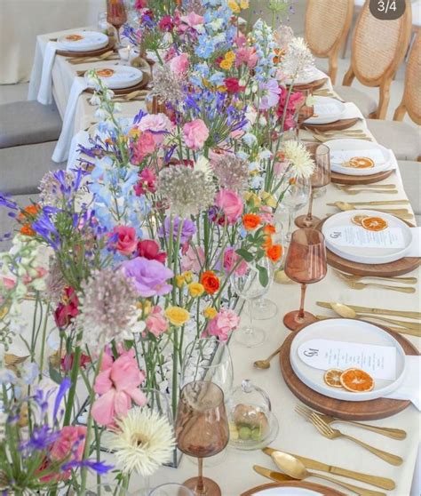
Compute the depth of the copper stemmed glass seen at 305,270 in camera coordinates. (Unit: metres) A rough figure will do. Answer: 2.1 metres
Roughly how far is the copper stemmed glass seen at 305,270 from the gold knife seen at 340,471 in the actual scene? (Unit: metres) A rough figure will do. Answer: 0.4 metres
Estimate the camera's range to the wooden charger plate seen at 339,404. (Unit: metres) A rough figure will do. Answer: 2.0 metres
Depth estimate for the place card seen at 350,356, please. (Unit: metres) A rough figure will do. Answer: 2.1 metres
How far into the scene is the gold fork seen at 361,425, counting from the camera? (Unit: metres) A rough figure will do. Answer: 2.0 metres
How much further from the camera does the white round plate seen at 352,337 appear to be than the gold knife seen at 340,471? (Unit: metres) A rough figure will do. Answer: 0.3 metres
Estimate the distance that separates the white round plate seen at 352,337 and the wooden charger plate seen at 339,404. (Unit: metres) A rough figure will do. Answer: 0.2 metres
